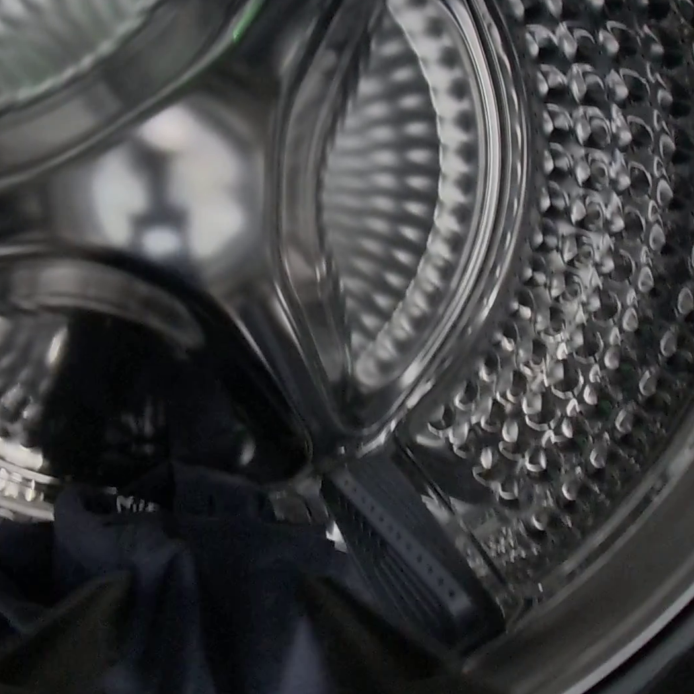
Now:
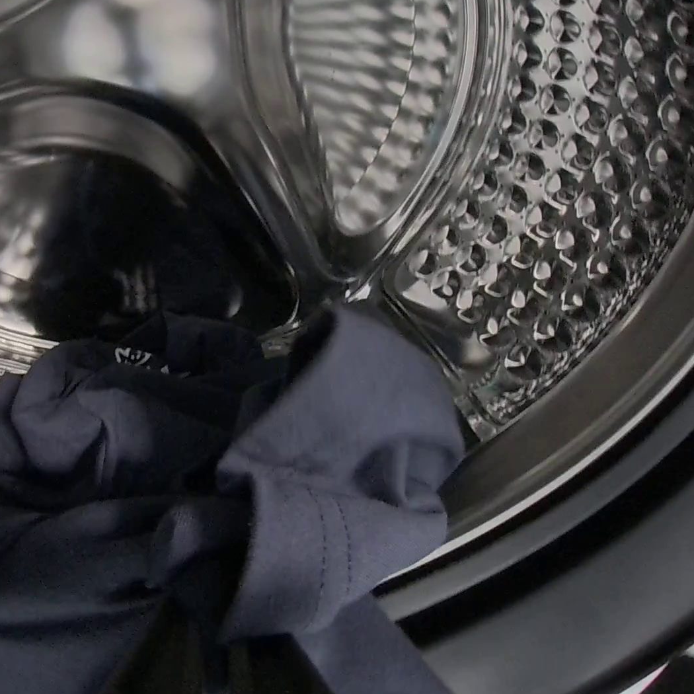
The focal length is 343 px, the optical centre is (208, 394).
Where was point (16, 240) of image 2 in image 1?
[23, 382]
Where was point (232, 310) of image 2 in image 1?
[244, 458]
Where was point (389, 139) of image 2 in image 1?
[408, 284]
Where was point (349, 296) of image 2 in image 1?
[363, 447]
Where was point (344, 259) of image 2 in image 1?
[359, 411]
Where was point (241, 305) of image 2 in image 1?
[253, 455]
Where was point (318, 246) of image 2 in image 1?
[335, 402]
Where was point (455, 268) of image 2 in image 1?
[472, 423]
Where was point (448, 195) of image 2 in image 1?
[466, 347]
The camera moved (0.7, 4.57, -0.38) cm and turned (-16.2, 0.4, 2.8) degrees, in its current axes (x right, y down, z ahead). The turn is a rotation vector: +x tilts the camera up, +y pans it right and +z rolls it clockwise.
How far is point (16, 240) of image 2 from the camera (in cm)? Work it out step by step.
Same point in image 1: (23, 382)
Lens distortion: too large to triangulate
Depth ~ 21.5 cm
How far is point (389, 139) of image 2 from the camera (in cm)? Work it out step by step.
Same point in image 1: (408, 284)
Lens distortion: too large to triangulate
Depth ~ 20.4 cm
